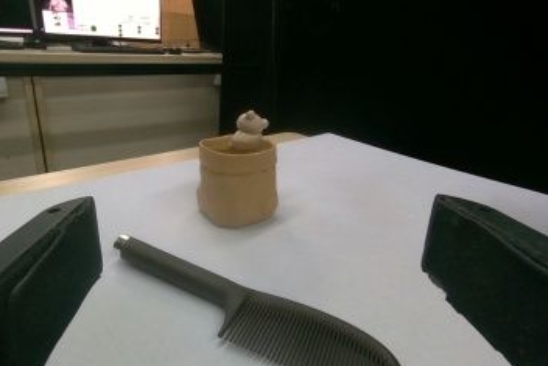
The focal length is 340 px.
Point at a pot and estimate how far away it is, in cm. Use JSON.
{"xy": [237, 181], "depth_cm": 31.1}
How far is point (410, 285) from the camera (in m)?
0.27
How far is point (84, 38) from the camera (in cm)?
160.8
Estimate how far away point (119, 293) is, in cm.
24.3
